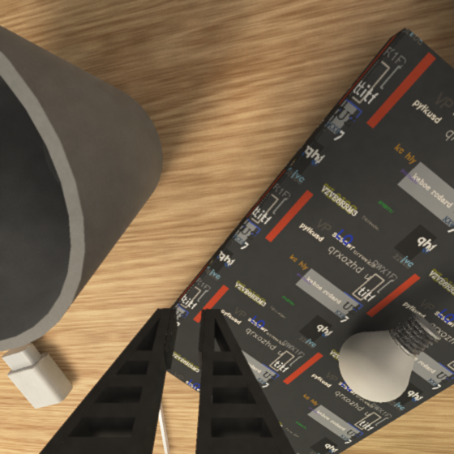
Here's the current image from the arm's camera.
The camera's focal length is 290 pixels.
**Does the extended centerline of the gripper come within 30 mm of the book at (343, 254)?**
no

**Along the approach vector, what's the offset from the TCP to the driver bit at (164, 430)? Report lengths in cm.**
2.4 cm

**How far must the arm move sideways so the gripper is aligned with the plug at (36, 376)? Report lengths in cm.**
10.0 cm left

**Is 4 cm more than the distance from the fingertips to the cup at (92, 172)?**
no

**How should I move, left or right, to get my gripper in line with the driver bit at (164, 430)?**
left

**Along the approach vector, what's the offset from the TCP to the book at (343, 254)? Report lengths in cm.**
2.5 cm

